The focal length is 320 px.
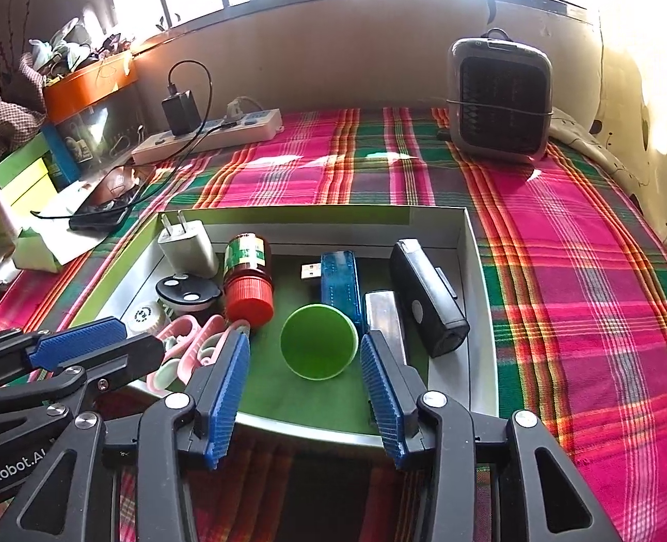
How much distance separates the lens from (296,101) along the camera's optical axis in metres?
0.503

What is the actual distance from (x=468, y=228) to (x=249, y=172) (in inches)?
9.93

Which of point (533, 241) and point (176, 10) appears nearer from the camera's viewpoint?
point (533, 241)

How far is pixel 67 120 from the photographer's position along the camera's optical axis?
40.2 cm

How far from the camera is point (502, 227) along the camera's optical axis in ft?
0.748

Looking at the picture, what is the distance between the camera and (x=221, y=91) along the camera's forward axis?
1.679 feet

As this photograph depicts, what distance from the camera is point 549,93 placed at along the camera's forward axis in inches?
9.02

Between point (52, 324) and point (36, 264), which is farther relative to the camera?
point (36, 264)

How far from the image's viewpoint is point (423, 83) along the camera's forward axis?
43.7cm

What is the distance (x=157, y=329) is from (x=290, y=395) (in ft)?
0.302

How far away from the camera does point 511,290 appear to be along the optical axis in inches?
7.31

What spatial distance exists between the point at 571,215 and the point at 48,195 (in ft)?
2.560

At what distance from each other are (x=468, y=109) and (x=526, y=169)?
0.093m

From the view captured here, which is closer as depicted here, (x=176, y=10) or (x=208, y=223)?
(x=208, y=223)

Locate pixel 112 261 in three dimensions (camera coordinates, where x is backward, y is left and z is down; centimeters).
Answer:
(-25.4, 21.3, -0.8)

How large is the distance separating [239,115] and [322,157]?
18.5 cm

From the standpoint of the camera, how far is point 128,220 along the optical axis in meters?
0.306

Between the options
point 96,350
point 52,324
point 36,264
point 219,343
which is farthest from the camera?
point 36,264

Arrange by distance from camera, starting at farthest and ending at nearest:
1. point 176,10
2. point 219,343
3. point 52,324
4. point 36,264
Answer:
1. point 176,10
2. point 36,264
3. point 52,324
4. point 219,343

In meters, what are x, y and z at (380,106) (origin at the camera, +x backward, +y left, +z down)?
(-0.475, -0.083, -0.272)

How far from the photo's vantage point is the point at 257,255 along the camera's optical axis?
19.0 centimetres

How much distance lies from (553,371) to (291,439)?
0.143 m

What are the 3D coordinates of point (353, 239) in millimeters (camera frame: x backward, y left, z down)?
(-218, -14, -22)
